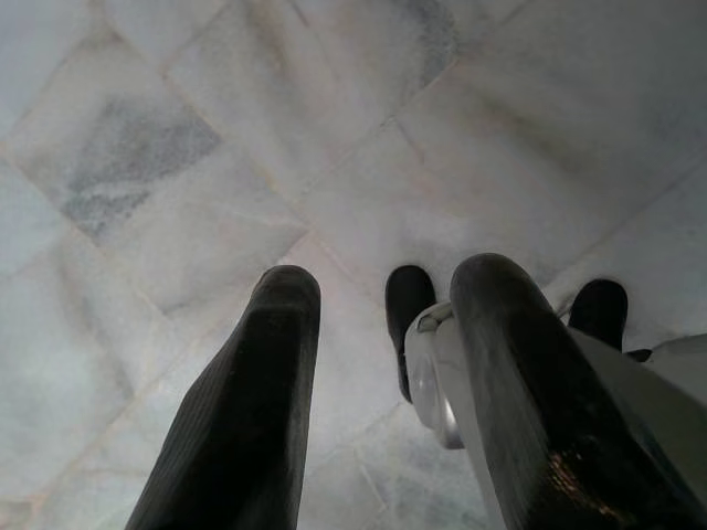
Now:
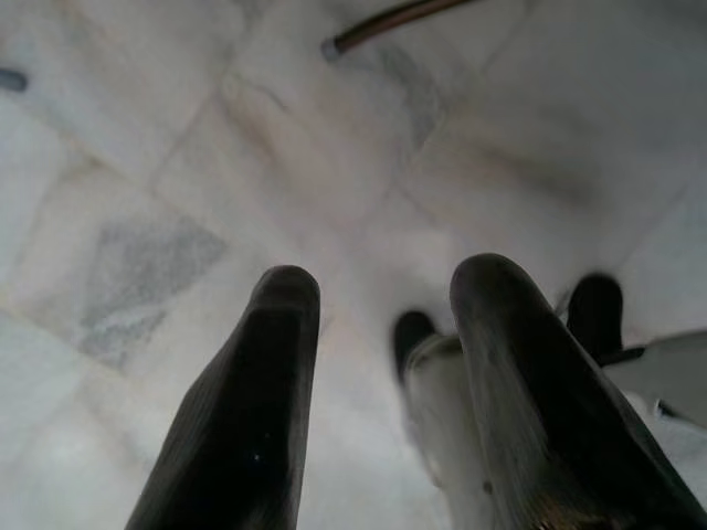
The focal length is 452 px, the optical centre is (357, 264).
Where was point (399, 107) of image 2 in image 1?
[414, 42]
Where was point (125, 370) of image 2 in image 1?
[99, 240]
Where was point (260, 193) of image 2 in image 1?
[263, 98]
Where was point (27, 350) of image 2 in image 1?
[14, 201]
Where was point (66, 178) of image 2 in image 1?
[86, 45]
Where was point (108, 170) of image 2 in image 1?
[126, 46]
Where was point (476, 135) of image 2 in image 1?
[483, 85]
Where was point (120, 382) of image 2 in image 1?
[93, 250]
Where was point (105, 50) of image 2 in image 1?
out of view
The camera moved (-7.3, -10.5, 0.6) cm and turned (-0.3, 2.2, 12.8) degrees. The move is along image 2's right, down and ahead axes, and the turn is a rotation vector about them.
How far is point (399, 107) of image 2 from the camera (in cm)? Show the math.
Same point in image 1: (414, 42)
Lens distortion: small
Without the rotation = (414, 42) rotated by (0.3, -2.2, -12.8) degrees = (346, 34)
Parallax in y = 34 - 107 = -73 px
Pixels from centre = 34 - 264 = -230 px
Depth = (focal length * move down - pixels from centre * move ahead) / parallax = (452 * (-10.5) - (-230) * 0.6) / (-73) = (-4746 - (-138)) / (-73) = -4608 / (-73) = 63.1 cm
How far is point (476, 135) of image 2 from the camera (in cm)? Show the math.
Same point in image 1: (483, 85)
Lens distortion: small
Without the rotation = (483, 85) rotated by (0.3, -2.2, -12.8) degrees = (422, 62)
Parallax in y = 62 - 135 = -73 px
Pixels from centre = 62 - 264 = -202 px
Depth = (focal length * move down - pixels from centre * move ahead) / parallax = (452 * (-10.5) - (-202) * 0.6) / (-73) = (-4746 - (-121.2)) / (-73) = -4624.8 / (-73) = 63.4 cm
